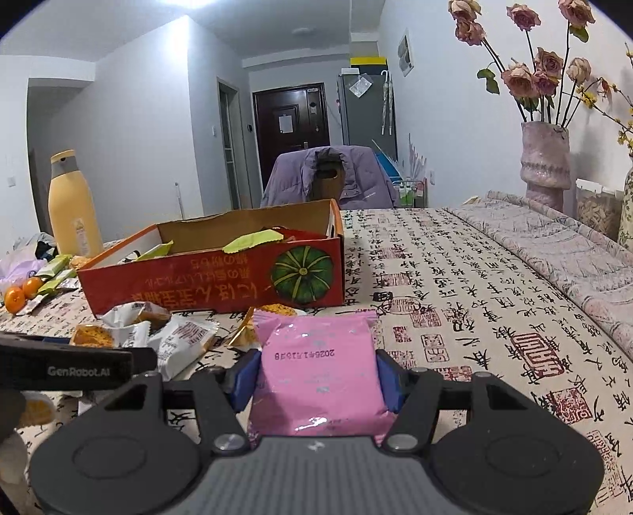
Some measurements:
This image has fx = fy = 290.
Which would the camera see as farther away: the point at (330, 329) or the point at (89, 139)? Return JSON. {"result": "point at (89, 139)"}
Which would the camera see as farther away: the point at (214, 127) or the point at (391, 203)? Return JSON. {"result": "point at (214, 127)"}
Which would the camera see as farther away: the point at (306, 41) or the point at (283, 165)? Return JSON. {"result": "point at (306, 41)"}
I want to know how far the point at (294, 411) is from the camera. Give it in metres. Round it. Return JSON. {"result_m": 0.1}
The point at (330, 329) is how far from the point at (89, 139) (metres)? Round it. Return JSON. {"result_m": 3.8}
